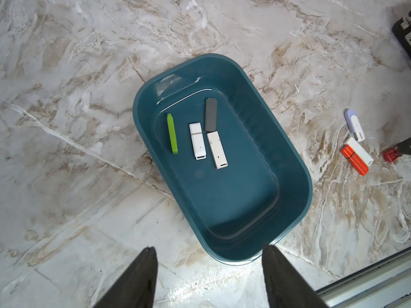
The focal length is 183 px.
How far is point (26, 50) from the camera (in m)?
0.281
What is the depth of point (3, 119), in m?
0.255
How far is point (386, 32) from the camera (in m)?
0.414
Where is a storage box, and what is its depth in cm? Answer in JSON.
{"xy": [285, 157], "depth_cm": 26.2}
